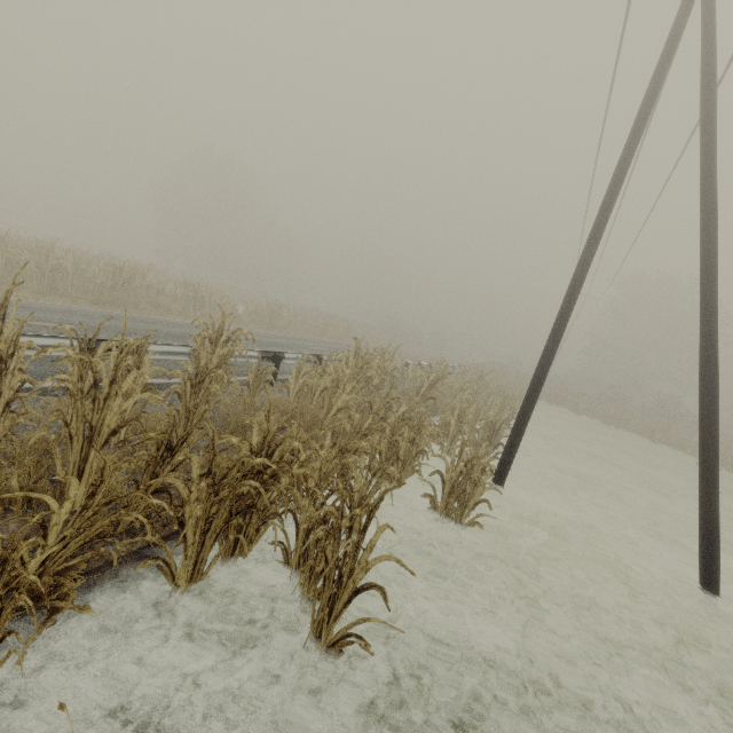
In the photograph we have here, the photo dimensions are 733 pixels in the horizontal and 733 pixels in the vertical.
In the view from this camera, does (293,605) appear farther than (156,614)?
Yes

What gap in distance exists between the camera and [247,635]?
11.2 feet

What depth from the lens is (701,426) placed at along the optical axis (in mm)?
6508

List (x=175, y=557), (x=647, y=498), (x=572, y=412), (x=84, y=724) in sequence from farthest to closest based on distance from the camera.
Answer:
(x=572, y=412), (x=647, y=498), (x=175, y=557), (x=84, y=724)

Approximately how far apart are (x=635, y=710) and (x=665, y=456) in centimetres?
2592

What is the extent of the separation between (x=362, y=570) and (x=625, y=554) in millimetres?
7712

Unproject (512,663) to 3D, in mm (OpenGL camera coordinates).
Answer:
(1617, -3291, -4059)

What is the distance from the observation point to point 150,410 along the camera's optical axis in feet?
20.7

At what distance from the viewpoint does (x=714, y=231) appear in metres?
6.53

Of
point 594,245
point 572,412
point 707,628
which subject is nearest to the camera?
point 707,628

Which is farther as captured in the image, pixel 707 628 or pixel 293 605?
pixel 707 628

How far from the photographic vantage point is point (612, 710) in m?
3.87

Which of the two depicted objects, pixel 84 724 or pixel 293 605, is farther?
pixel 293 605

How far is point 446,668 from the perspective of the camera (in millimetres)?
3740

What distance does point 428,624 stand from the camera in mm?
4227

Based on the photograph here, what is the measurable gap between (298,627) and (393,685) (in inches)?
40.6

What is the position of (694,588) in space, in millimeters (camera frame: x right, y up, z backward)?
(6522, -4405, -7285)

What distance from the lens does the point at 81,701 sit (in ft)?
8.43

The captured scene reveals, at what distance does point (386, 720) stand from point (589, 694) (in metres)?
2.49

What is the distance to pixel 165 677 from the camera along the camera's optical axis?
288cm

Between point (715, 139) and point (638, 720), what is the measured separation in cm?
897
